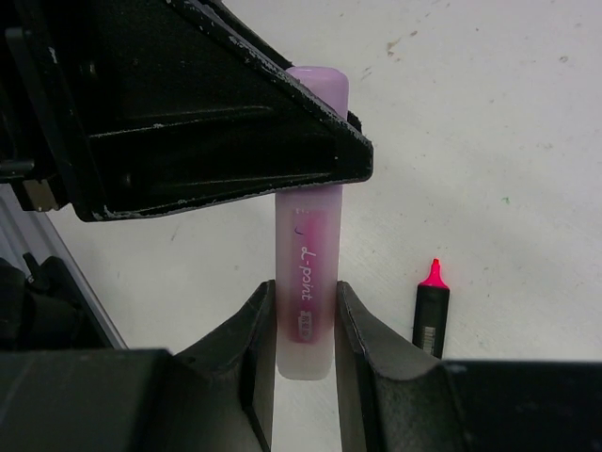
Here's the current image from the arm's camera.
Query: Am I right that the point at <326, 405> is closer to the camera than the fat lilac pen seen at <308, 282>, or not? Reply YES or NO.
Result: NO
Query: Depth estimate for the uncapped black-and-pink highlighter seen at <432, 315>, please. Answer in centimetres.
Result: About 31.1 centimetres from the camera.
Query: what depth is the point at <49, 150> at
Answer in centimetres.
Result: I'd say 9.3 centimetres.
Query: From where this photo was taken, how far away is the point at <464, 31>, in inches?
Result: About 16.6 inches.
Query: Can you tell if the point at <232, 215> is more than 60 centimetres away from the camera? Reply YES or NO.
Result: NO
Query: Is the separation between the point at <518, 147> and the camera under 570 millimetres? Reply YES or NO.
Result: YES
